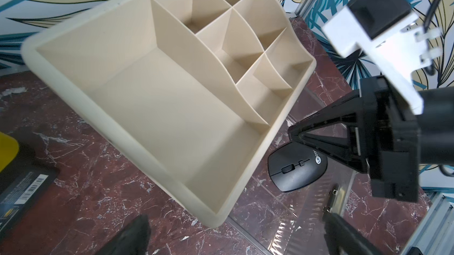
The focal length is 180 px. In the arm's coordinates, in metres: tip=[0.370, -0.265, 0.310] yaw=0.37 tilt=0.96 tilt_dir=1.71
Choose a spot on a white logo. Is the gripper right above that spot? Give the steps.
White logo: at (317, 160)
Spot straight below the gripper: (220, 219)
Offset right in the image ≈ 0.145 m
Offset up in the image ≈ 0.063 m
Image right, in the arm's axes = (cos(yaw), sin(yaw)) = (cos(0.37), sin(0.37)) = (0.932, 0.362)
Image up, in the arm's axes = (-sin(yaw), cos(yaw)) = (-0.362, 0.932)
Move = offset right × image right + offset up × image up = 0.145 × (0.932, 0.362) + 0.063 × (-0.362, 0.932) = (0.112, 0.111) m
New position = tip + move = (0.370, -0.265) + (0.112, 0.111) = (0.482, -0.154) m
Length of the move = √(0.112² + 0.111²) = 0.158 m
Lined up (within 0.02 m)? 0.158 ≥ 0.02, so no
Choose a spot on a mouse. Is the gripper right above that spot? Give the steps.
Mouse: at (292, 172)
Spot straight below the gripper: (220, 219)
Offset right in the image ≈ 0.110 m
Offset up in the image ≈ 0.049 m
Image right, in the arm's axes = (cos(yaw), sin(yaw)) = (cos(0.37), sin(0.37)) = (0.932, 0.362)
Image up, in the arm's axes = (-sin(yaw), cos(yaw)) = (-0.362, 0.932)
Move = offset right × image right + offset up × image up = 0.110 × (0.932, 0.362) + 0.049 × (-0.362, 0.932) = (0.085, 0.085) m
New position = tip + move = (0.370, -0.265) + (0.085, 0.085) = (0.455, -0.180) m
Length of the move = √(0.085² + 0.085²) = 0.120 m
Lined up (within 0.02 m)? 0.120 ≥ 0.02, so no
